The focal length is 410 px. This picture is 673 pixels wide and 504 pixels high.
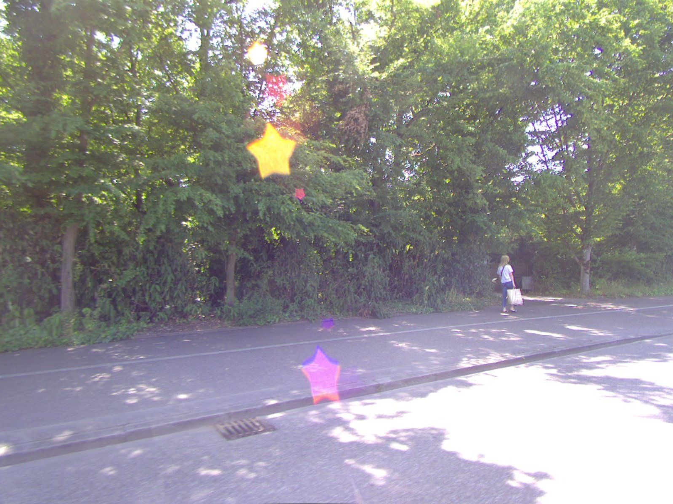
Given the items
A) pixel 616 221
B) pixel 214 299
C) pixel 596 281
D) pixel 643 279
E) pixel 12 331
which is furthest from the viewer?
pixel 616 221

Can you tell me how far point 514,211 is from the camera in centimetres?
1406

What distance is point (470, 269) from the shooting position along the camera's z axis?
14568mm

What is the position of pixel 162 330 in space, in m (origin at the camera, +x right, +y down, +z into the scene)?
(-3.52, 1.52, 8.16)

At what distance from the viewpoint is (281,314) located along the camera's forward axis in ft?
31.6

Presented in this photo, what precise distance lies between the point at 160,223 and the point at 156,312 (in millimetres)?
2341

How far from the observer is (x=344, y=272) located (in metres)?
12.2

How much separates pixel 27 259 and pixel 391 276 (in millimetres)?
10227

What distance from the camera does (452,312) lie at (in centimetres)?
1175

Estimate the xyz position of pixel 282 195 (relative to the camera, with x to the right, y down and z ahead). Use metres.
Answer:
(-1.21, -1.18, 9.03)

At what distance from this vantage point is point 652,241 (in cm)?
2154

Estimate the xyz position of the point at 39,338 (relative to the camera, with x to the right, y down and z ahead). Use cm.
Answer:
(-511, 142, 683)

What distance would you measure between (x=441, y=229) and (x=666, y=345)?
27.6ft

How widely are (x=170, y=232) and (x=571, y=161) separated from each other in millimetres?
13556

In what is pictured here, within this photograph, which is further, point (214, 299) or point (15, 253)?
point (214, 299)

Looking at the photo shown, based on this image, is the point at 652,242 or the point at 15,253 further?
the point at 652,242

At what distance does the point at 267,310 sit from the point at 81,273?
4219 mm

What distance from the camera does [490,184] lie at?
14.9 meters

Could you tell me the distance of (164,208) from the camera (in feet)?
23.5

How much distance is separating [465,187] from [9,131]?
13.7 m

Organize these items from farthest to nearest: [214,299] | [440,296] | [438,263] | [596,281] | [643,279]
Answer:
1. [643,279]
2. [596,281]
3. [438,263]
4. [440,296]
5. [214,299]

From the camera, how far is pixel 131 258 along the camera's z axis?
29.5ft

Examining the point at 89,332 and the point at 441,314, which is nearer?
the point at 89,332
